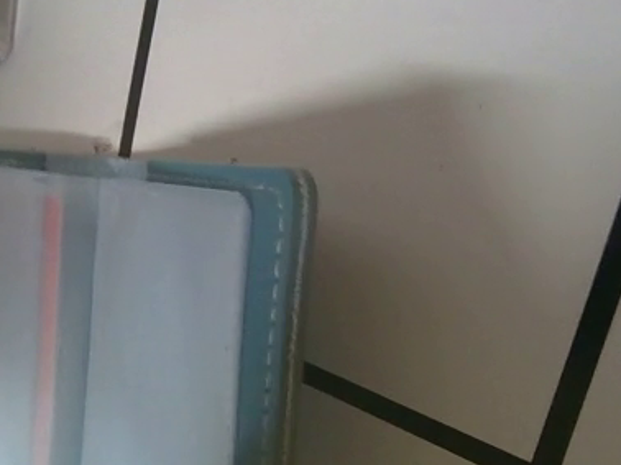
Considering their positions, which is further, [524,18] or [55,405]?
[55,405]

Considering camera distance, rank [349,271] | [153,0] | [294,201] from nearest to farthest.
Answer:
1. [294,201]
2. [349,271]
3. [153,0]

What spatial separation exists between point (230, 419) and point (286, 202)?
34 mm

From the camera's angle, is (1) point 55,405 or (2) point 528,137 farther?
(1) point 55,405

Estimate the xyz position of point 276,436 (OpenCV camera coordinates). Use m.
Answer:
(-0.005, 0.030, 0.094)

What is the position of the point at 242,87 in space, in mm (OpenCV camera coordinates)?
(-13, -28, 126)

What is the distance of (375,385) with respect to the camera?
11.2 centimetres

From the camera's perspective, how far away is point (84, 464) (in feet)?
0.415

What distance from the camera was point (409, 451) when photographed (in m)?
0.109

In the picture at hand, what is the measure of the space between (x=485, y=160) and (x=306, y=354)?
4.6cm

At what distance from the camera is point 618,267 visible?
9.4cm

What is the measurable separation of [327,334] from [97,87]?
7.9 centimetres

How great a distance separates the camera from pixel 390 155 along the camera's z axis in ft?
0.364

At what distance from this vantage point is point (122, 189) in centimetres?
11.7

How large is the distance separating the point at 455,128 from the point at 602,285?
32 mm

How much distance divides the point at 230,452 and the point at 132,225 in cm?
4.4

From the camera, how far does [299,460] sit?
120 millimetres

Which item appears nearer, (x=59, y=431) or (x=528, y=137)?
(x=528, y=137)

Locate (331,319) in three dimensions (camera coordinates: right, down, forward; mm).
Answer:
(3, 16, 116)

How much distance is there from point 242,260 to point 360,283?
27 millimetres

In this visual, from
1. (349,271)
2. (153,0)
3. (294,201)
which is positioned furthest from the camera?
(153,0)

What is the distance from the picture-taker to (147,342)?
0.113m

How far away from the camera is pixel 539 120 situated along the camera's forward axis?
99 millimetres
